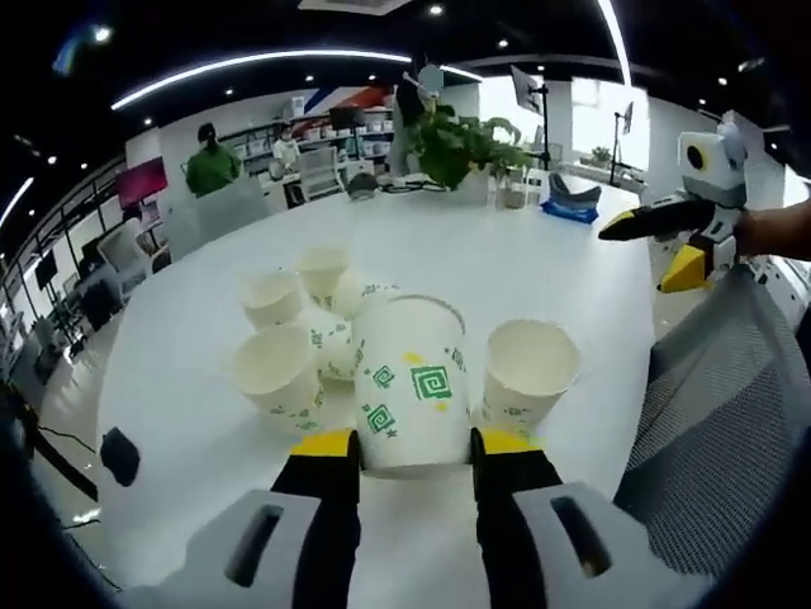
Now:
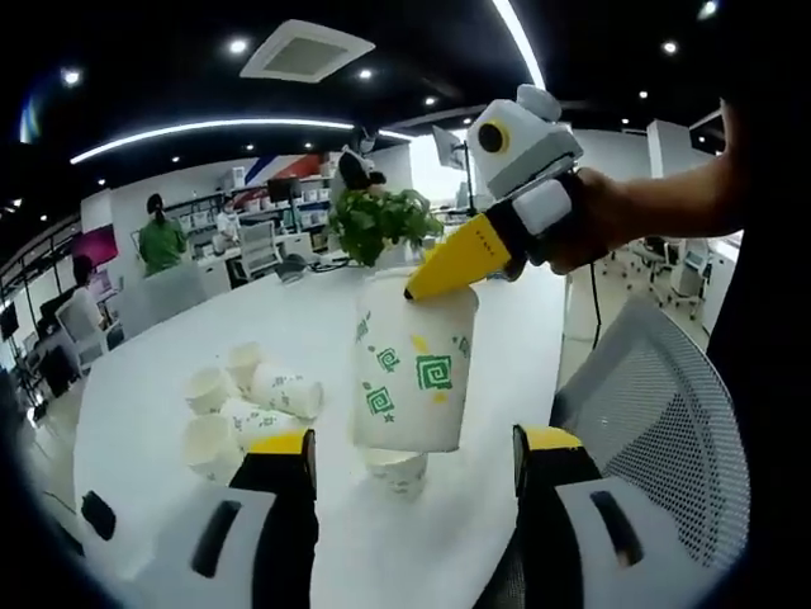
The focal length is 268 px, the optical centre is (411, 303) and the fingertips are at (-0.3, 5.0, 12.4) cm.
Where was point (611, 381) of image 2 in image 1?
[709, 342]
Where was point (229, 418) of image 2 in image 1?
[305, 332]
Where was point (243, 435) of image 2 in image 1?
[324, 353]
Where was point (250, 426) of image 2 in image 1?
[333, 342]
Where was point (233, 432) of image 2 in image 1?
[310, 349]
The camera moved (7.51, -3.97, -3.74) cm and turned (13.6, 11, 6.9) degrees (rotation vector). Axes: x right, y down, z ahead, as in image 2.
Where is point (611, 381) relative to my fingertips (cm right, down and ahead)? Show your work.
Match in image 1: (709, 342)
Lens distortion: too large to triangulate
Depth by eye ≈ 23.9 cm
Right of the camera ≈ 23.4 cm
Down from the camera ≈ 9.0 cm
Offset = (right, down, depth) - fingertips = (23.4, 9.0, 23.9) - (-0.3, 5.0, 12.4) = (23.7, 4.0, 11.5) cm
Between the fingers? no
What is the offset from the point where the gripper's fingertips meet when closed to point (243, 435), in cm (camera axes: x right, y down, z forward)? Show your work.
Match in image 1: (324, 353)
Lens distortion: too large to triangulate
Depth by eye ≈ 22.5 cm
Right of the camera ≈ -18.4 cm
Down from the camera ≈ 14.5 cm
Offset = (right, down, depth) - fingertips = (-18.4, 14.5, 22.5) - (-0.3, 5.0, 12.4) = (-18.1, 9.5, 10.1) cm
Between the fingers? no
